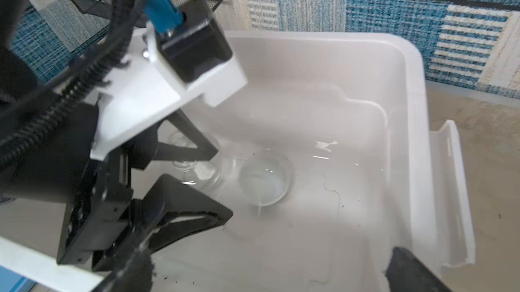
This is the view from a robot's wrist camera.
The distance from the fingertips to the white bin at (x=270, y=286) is 9.1 inches.
